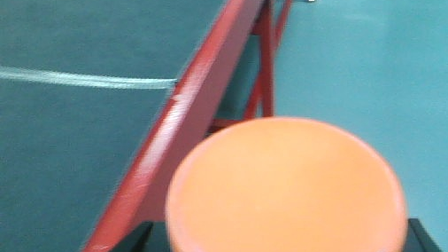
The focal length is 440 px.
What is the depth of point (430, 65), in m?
2.006
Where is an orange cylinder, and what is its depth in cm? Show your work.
Pixel: (285, 206)
Opposite edges: (168, 236), (405, 236)
Size in pixels = 405 - 168 = 237 px
True size: about 4.5 cm
Distance from the camera = focal length * true size / size in pixels = 440 * 4.5 / 237 = 8.4 cm
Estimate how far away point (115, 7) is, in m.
0.890
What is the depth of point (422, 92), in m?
1.854
